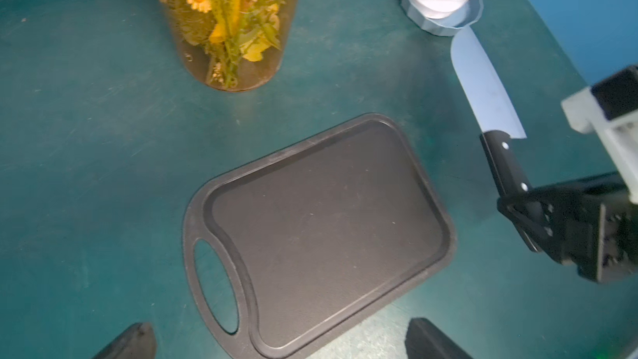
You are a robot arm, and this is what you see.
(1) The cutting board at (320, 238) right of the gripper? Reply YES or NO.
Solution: YES.
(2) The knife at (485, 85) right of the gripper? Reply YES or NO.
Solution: YES.
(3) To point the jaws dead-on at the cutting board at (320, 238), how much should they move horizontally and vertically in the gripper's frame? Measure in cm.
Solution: 4.4 to the right, 11.5 down
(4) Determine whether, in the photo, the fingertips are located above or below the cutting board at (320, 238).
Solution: Below.
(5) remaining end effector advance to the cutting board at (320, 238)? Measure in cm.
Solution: 17.4
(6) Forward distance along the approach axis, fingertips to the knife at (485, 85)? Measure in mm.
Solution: 269
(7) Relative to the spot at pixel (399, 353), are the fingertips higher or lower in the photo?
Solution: Higher.
